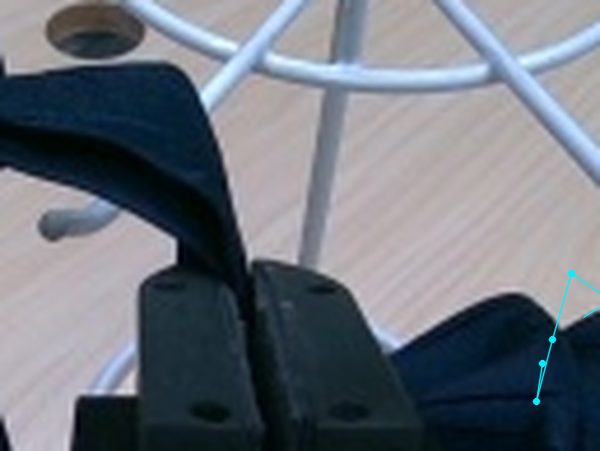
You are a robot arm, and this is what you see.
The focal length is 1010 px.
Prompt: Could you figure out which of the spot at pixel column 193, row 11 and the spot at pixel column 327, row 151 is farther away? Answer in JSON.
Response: {"value": "spot at pixel column 193, row 11"}

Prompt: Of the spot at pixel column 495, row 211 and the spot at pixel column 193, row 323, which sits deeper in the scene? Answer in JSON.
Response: {"value": "spot at pixel column 495, row 211"}

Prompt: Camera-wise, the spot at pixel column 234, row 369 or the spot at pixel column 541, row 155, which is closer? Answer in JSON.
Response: {"value": "spot at pixel column 234, row 369"}

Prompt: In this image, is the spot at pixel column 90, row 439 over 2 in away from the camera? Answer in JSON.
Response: {"value": true}

